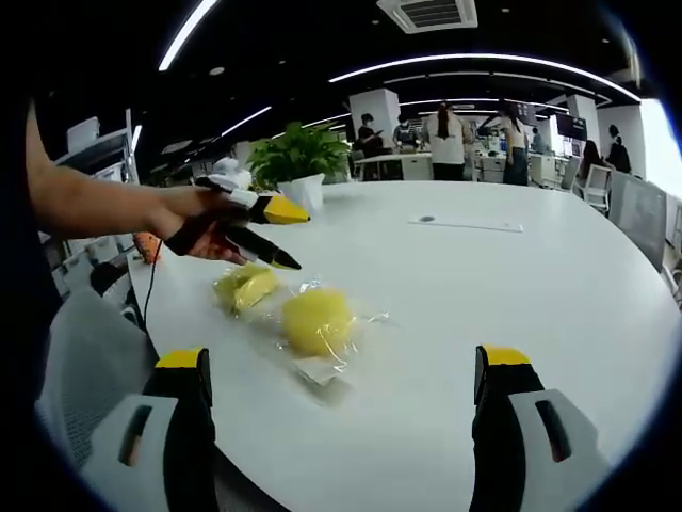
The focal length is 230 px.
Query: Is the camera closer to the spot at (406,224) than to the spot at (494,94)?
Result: Yes.
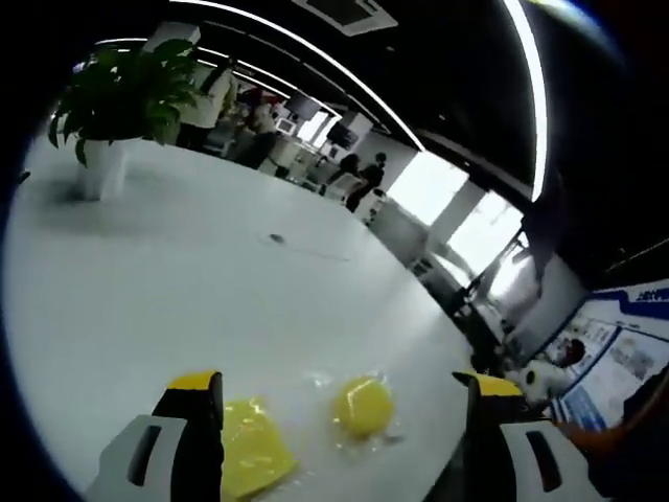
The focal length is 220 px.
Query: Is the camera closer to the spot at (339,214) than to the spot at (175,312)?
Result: No.
